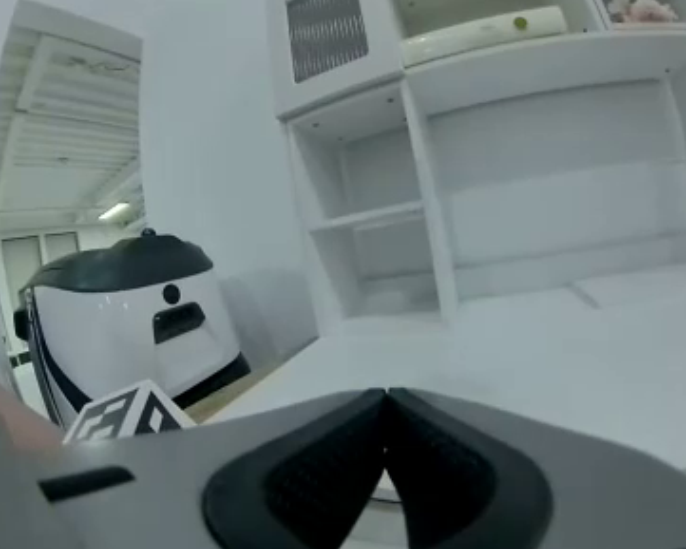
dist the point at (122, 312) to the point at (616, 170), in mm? The segment joining the point at (122, 312) and the point at (616, 170) has a length of 1227 mm.
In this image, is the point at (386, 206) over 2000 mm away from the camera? no
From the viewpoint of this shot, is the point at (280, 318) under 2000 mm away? yes
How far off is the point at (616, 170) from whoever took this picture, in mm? The depth of the point at (616, 170) is 484 mm.
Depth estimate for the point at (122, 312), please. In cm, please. The range from the camera to the point at (122, 312) is 60.1 cm.
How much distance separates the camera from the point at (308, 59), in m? Looking through the camera, the point at (308, 59) is about 0.525 m away.
